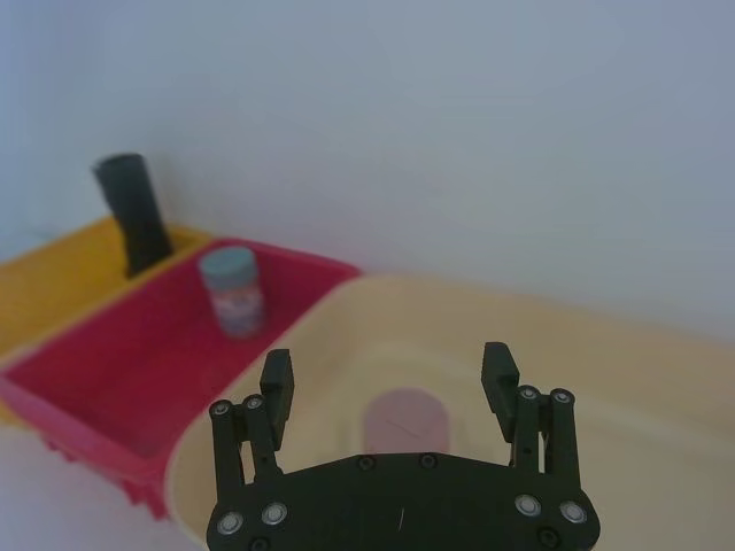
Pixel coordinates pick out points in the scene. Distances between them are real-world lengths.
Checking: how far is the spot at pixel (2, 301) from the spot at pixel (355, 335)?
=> 371 mm.
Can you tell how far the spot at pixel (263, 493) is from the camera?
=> 108 mm.
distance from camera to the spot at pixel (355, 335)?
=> 402 mm.
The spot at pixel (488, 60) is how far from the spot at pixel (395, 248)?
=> 169 mm.
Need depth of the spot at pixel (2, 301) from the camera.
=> 460 mm.
